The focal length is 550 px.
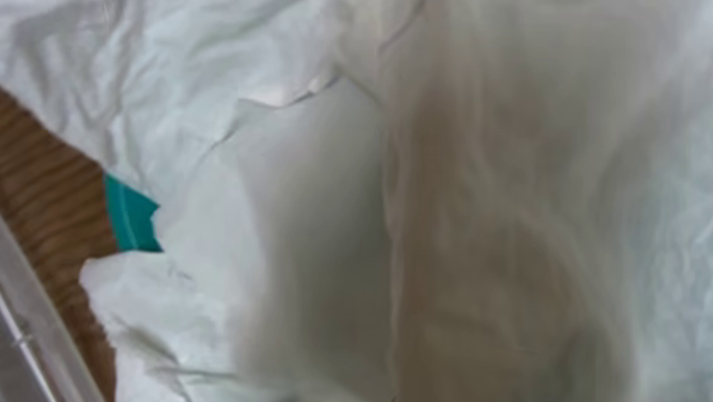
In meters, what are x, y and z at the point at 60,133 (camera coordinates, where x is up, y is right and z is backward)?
(0.016, -0.069, -0.140)

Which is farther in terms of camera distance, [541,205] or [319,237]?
[319,237]

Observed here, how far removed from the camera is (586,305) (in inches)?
4.13

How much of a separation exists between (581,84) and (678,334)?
5.2 centimetres

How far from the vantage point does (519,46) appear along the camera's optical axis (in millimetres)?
108

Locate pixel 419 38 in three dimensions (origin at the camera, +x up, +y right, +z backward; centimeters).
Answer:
(3.3, 1.3, -11.4)

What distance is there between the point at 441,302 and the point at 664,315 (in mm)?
45

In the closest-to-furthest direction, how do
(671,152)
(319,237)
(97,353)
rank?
(671,152) < (319,237) < (97,353)

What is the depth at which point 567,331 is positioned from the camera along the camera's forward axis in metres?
0.106

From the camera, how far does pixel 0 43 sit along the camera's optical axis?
14.2 centimetres

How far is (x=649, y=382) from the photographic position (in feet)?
0.331

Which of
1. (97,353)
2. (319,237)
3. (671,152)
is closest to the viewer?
(671,152)

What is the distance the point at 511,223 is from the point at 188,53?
0.266ft

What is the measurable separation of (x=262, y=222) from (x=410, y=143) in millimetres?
40

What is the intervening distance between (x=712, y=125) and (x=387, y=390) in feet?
0.290

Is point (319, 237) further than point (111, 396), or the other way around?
point (111, 396)

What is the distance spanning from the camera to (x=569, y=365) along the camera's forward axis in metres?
0.106

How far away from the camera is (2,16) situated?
0.141 m

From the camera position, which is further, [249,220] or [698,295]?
[249,220]

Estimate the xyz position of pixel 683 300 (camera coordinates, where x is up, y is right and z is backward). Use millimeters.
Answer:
(-19, 63, -98)

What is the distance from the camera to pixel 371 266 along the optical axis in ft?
0.417

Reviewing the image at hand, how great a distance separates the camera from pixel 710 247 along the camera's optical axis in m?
0.096

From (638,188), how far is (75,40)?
128mm
